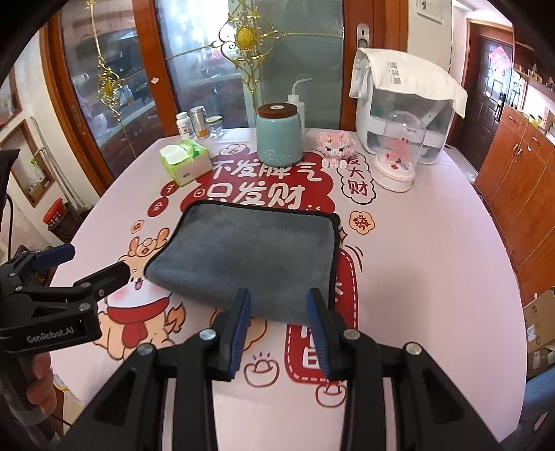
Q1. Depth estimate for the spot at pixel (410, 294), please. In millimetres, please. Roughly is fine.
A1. 275 mm

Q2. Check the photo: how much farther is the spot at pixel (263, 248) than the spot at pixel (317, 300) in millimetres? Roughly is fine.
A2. 231 mm

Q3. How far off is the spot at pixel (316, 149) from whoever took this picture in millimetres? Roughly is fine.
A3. 539 mm

